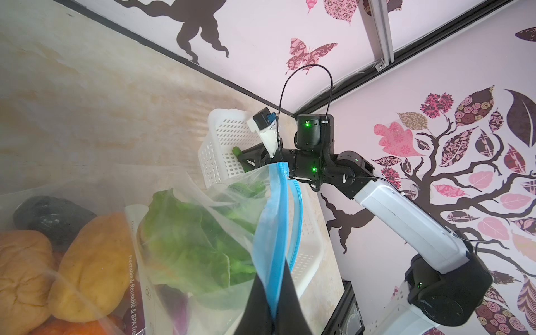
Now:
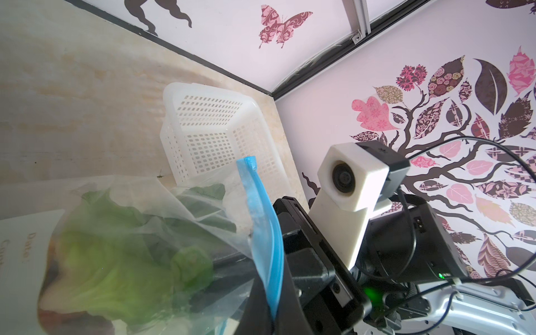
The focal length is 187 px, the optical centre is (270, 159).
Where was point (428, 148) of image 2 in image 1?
[456, 177]
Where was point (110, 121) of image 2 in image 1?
[160, 140]
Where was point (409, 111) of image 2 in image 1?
[435, 138]
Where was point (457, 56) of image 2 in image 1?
[486, 86]
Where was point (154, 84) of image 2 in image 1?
[195, 107]
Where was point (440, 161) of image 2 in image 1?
[470, 192]
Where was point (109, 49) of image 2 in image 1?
[162, 78]
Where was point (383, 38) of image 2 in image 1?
[407, 66]
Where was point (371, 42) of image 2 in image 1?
[395, 69]
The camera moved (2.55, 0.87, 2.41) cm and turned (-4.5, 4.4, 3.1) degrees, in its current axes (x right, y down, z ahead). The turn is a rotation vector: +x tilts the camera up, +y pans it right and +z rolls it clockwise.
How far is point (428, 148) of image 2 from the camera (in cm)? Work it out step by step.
Match in image 1: (456, 177)
Lens distortion: small
With the camera's turn undone = (456, 177) rotated by (4.5, -4.4, -3.1) degrees = (429, 153)
Shift in y = 153 - 148 = 5 px, too small to triangulate
Depth ≈ 59.9 cm
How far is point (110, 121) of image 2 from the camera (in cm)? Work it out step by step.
Match in image 1: (160, 140)
Lens distortion: small
With the camera's turn undone = (160, 140) rotated by (4.5, -4.4, -3.1) degrees = (137, 130)
Shift in x = 137 - 110 = 27 px
Pixels from centre = 137 - 270 = -133 px
Depth = (focal length · move right - pixels from centre · move ahead) / shift = (187 · 2.55 - (-133) · 2.41) / 27 = (476.85 - (-320.53)) / 27 = 797.38 / 27 = 29.5 cm
